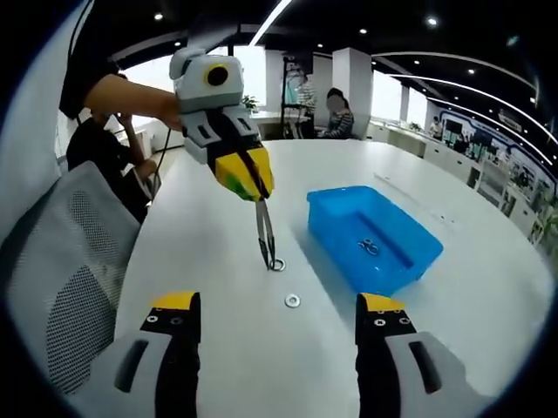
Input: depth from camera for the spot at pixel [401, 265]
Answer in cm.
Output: 20.2
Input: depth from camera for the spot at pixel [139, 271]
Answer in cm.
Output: 18.3
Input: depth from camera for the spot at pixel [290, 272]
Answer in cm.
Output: 20.4
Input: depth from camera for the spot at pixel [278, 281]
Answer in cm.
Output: 19.2
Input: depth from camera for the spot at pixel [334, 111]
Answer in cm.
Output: 193.8
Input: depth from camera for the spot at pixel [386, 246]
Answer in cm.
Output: 23.4
